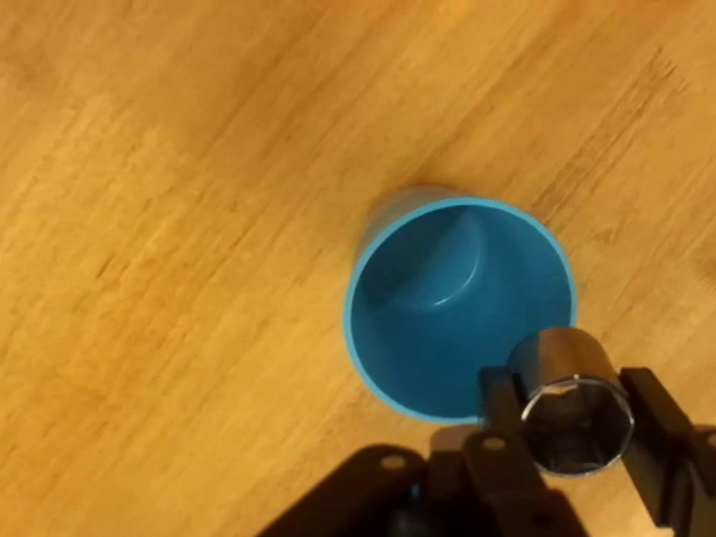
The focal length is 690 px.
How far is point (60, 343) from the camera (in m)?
0.281
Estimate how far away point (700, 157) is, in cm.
30.1
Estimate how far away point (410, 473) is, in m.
0.116
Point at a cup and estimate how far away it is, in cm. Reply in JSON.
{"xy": [461, 276], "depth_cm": 29.6}
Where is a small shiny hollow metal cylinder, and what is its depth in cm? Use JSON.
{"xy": [577, 416], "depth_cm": 16.1}
